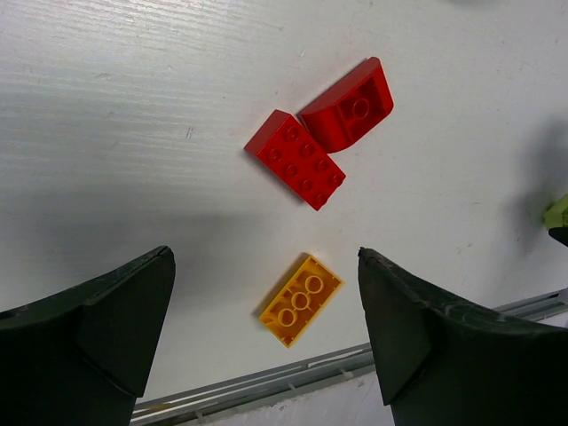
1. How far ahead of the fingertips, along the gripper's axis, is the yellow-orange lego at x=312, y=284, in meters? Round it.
It's 0.05 m.
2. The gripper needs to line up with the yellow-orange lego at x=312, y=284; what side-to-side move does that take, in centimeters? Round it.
3 cm to the right, approximately.
